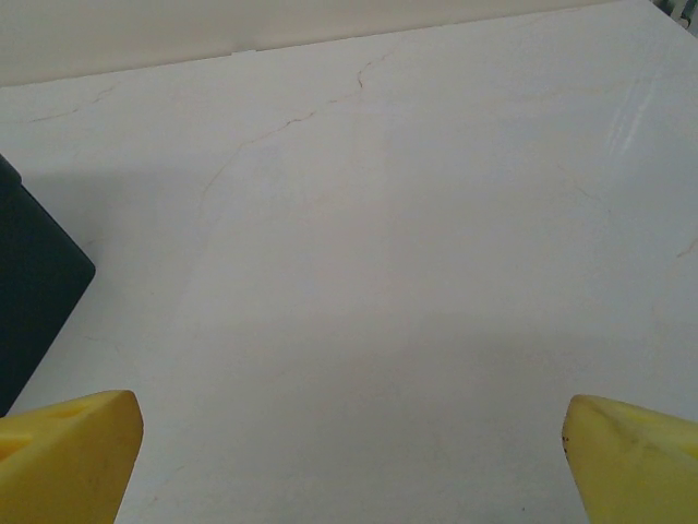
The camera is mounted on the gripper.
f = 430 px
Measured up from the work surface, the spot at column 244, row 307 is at 0.000 m.
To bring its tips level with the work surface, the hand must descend 0.069 m.
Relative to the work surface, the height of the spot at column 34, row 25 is 0.034 m.
